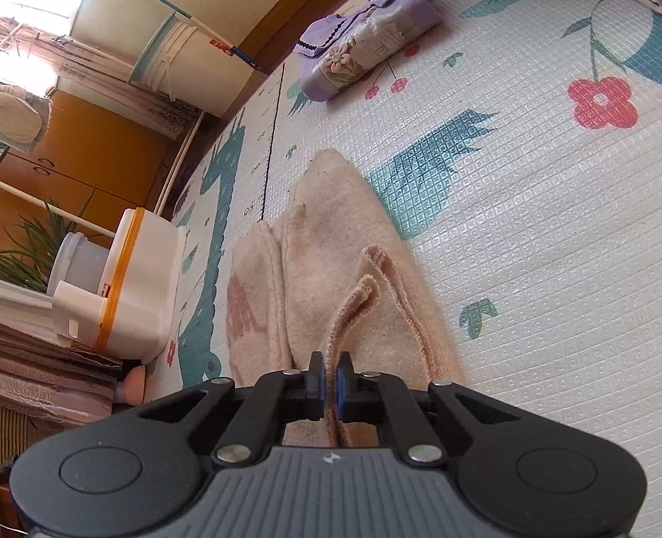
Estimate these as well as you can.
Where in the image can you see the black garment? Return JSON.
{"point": null}

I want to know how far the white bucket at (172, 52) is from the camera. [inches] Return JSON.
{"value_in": 36.1}

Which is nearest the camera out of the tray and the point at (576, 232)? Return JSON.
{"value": null}

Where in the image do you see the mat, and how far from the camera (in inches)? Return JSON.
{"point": [529, 205], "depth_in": 6.9}

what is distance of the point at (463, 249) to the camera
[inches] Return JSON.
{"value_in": 8.1}

